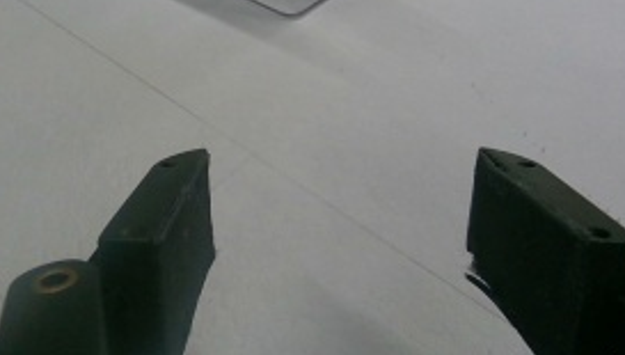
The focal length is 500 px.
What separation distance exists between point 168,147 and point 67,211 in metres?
0.04

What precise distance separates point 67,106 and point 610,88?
23.0 cm

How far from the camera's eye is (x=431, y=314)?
150 millimetres

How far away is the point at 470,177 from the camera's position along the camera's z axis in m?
0.18

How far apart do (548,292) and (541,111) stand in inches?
5.67

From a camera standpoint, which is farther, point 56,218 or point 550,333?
point 56,218

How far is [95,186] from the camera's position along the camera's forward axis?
180 millimetres

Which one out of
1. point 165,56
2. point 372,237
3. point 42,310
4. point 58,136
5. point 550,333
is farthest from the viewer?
point 165,56

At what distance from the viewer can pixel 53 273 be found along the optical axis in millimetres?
66

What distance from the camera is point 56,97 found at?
0.21 meters

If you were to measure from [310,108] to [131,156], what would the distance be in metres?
0.07

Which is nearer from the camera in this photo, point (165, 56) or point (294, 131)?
point (294, 131)

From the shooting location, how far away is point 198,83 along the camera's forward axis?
0.707ft

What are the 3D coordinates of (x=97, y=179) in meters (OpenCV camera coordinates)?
(-0.080, 0.001, 0.182)

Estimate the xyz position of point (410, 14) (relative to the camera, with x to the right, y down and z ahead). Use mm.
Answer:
(49, -81, 246)

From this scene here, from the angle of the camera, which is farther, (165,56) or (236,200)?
(165,56)

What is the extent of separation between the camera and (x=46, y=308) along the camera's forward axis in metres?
0.06

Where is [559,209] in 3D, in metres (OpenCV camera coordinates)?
(0.038, 0.005, 0.077)

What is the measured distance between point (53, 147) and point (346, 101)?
119mm

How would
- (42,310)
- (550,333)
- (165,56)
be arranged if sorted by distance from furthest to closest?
(165,56)
(550,333)
(42,310)

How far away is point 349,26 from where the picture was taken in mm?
241

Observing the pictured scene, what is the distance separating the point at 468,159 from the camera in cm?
18.8
